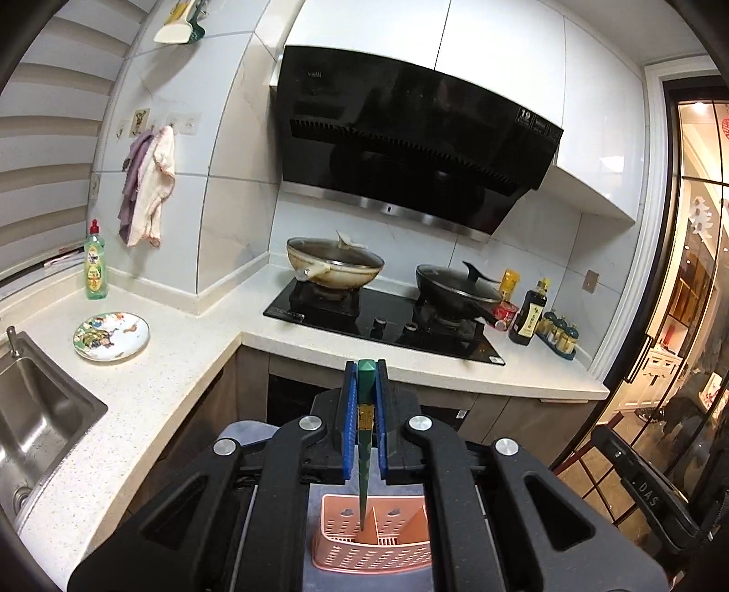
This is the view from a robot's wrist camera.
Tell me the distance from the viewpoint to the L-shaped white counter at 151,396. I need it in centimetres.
35.7 cm.

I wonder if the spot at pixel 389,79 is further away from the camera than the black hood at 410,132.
No

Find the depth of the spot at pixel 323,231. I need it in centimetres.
About 115.9 cm from the camera.

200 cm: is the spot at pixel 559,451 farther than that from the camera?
No

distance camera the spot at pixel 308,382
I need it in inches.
Its depth is about 28.1 in.

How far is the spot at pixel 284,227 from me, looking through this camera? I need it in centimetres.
The camera is 115.6 cm from the spot at pixel 284,227.

